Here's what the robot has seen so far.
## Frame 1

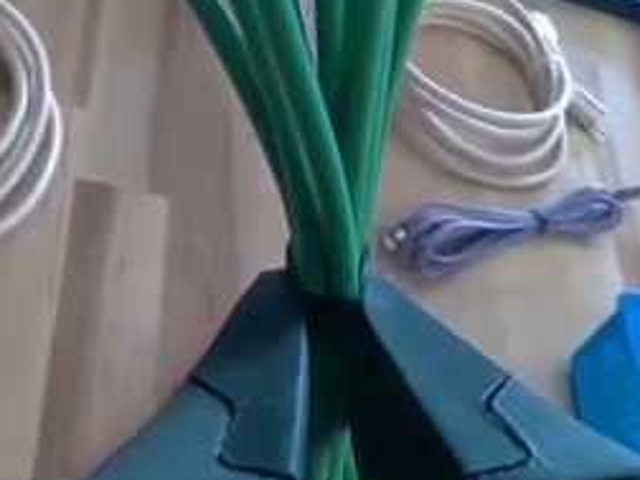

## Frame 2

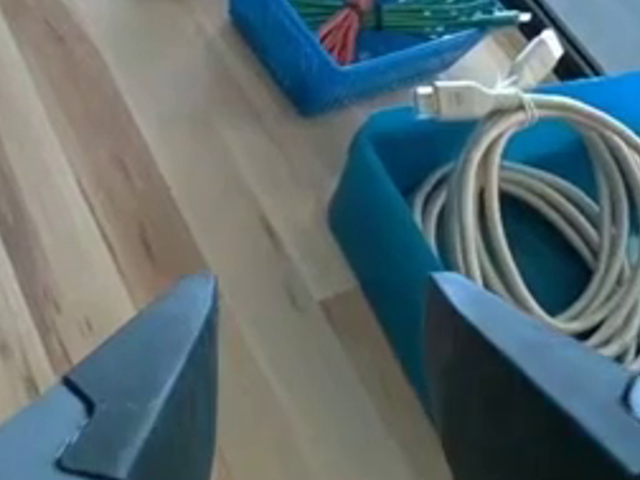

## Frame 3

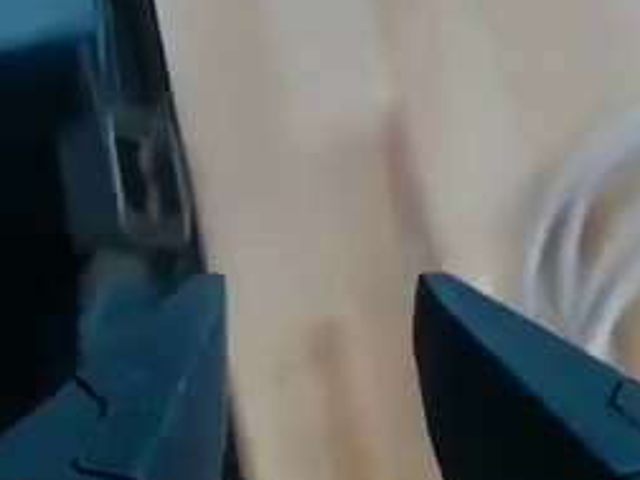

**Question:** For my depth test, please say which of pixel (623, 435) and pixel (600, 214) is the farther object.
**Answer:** pixel (600, 214)

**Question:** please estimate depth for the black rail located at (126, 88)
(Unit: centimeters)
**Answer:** 33 cm

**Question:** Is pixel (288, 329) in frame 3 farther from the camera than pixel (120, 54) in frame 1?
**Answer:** no

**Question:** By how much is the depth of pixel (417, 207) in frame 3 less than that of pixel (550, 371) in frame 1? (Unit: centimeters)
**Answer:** 12 cm

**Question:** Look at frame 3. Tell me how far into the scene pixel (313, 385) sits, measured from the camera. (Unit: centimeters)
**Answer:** 32 cm

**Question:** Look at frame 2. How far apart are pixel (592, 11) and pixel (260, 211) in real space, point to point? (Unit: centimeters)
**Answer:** 217 cm

